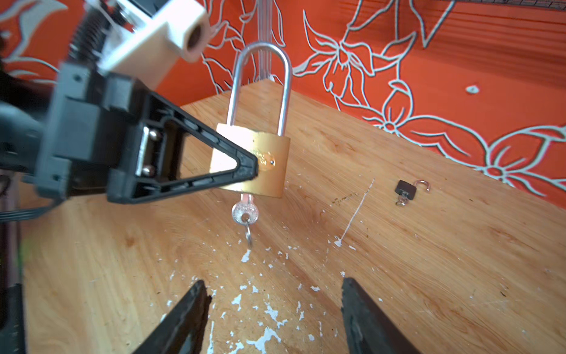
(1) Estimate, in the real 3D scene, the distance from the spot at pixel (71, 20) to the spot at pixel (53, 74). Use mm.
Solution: 114 mm
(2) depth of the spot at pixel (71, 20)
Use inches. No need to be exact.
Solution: It's 16 in away.
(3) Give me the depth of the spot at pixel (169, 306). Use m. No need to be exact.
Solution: It's 0.25 m away.
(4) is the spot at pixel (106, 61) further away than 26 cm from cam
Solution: No
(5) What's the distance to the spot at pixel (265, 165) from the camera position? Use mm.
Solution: It's roughly 153 mm from the lens.
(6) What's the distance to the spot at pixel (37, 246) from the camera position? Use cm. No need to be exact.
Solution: Roughly 28 cm from the viewpoint.
